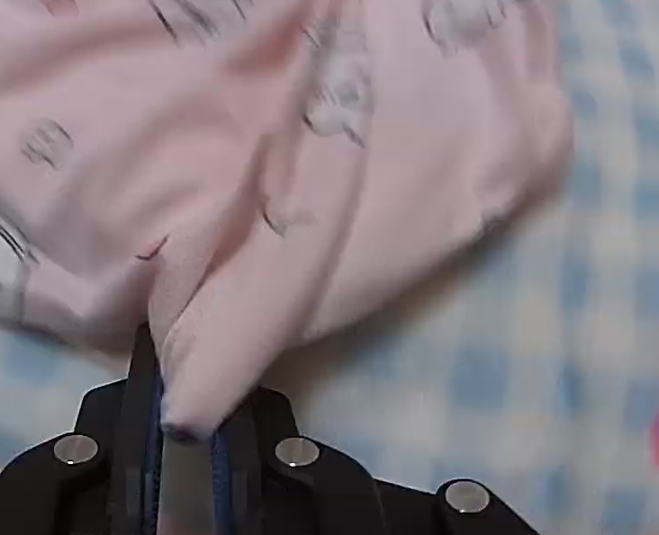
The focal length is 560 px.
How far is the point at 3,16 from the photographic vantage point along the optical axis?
0.426 feet

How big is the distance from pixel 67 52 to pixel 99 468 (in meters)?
0.109

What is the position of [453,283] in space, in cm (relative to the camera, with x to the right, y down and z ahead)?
(3.0, 0.4, 13.3)

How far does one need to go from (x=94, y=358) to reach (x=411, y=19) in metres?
0.130

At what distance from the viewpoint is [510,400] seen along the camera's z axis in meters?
0.125

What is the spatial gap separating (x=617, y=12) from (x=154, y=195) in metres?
0.176

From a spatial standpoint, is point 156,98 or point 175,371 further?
point 156,98

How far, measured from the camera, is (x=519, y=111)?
0.463ft

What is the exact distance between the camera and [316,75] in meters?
0.136

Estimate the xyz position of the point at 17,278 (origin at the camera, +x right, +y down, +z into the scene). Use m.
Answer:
(-0.071, 0.004, 0.113)

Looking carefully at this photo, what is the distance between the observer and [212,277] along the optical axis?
10.7 cm

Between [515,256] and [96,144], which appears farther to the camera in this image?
[515,256]

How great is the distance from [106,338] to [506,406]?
0.311ft

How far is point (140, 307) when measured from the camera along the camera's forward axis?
4.44 inches

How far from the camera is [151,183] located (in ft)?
0.375

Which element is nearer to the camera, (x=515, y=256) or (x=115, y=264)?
(x=115, y=264)

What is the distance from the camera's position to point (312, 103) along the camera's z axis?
0.132 metres

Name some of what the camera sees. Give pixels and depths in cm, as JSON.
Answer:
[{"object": "pants", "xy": [185, 84], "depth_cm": 12.3}]
